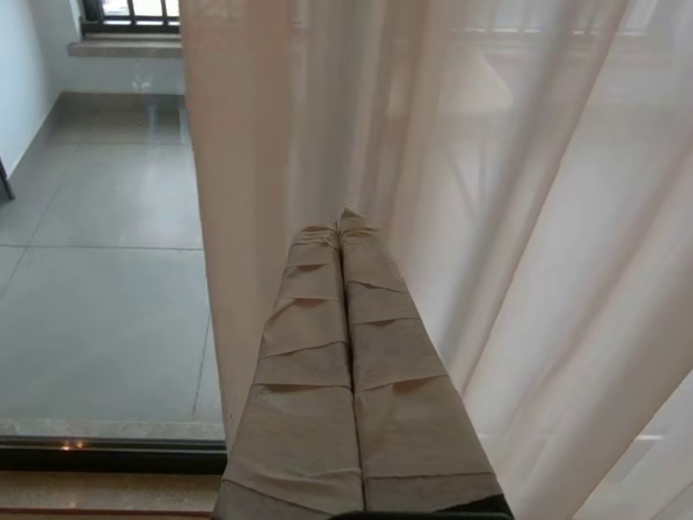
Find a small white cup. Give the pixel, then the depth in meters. There isn't a small white cup in this view.
Compared with the spot at [95, 465], is the spot at [193, 315] closer to the camera? no
